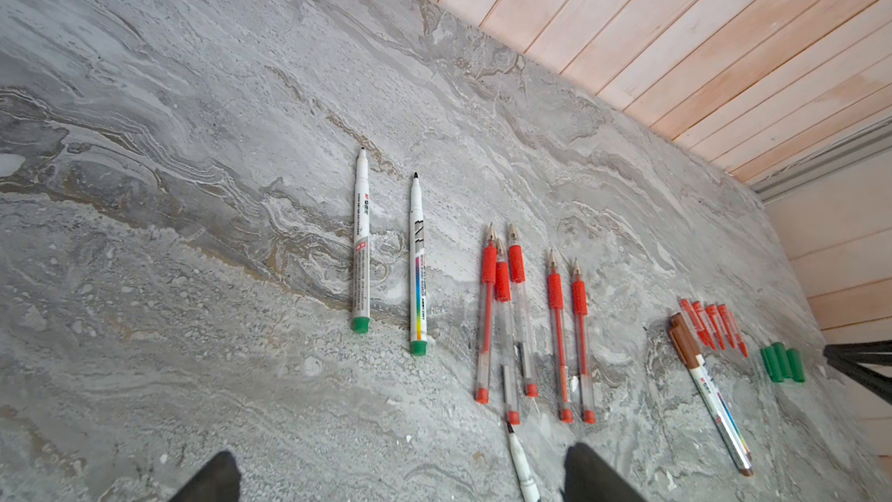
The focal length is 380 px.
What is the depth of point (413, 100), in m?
0.349
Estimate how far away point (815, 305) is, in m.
0.697
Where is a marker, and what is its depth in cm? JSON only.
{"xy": [418, 300], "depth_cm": 25.7}
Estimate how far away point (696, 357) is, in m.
0.397
